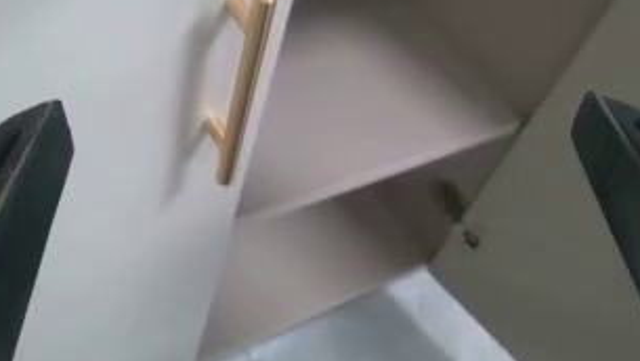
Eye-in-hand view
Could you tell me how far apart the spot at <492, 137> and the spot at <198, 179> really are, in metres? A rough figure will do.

0.41 m

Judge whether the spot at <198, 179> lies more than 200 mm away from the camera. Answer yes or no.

yes

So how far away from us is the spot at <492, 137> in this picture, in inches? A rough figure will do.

29 in

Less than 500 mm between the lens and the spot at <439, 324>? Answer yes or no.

no

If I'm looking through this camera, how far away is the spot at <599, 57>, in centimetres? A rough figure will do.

66 cm

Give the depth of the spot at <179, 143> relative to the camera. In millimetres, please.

385 mm

